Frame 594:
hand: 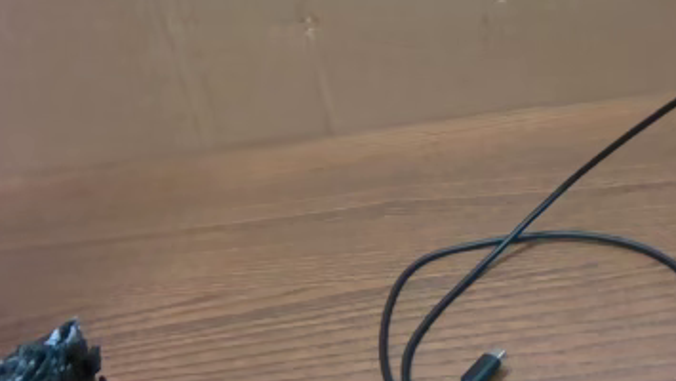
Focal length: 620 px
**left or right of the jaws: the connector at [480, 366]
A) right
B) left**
A

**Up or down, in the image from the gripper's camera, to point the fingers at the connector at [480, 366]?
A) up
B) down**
B

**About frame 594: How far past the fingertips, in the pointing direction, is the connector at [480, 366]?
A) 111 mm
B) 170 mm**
B

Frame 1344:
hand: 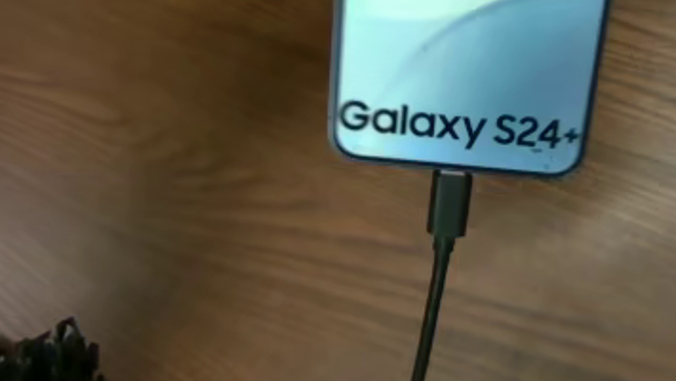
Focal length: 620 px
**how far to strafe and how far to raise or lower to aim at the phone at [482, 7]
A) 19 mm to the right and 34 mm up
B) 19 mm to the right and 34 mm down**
A

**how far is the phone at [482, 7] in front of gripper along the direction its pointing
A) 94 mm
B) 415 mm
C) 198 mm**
A

